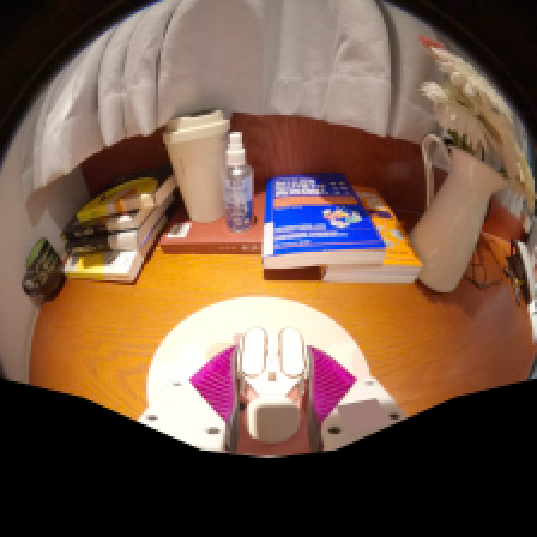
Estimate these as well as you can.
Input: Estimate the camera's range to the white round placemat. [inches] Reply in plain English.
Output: 8.6 inches or so.
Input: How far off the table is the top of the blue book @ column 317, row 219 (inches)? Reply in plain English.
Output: It reaches 2.5 inches.
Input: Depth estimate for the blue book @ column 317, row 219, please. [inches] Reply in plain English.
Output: Its depth is about 10.4 inches.
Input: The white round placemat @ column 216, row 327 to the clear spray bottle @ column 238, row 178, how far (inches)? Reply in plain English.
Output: ~6.8 inches
